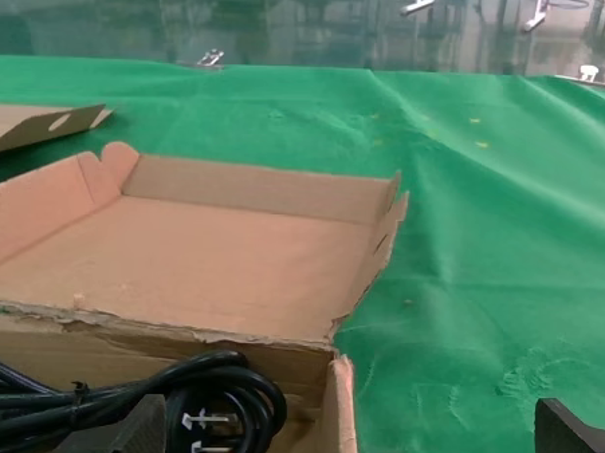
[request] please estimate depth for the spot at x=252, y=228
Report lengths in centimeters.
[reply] Roughly 40.7 centimeters
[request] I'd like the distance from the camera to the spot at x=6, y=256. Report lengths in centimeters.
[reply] Roughly 35.4 centimeters
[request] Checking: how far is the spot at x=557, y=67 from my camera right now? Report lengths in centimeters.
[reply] Roughly 250.8 centimeters
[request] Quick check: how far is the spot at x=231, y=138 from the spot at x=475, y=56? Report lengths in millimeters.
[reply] Roughly 2462 millimeters
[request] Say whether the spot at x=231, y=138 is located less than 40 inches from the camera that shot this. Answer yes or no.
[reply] Yes
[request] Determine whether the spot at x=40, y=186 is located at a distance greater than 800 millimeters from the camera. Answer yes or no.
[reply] No
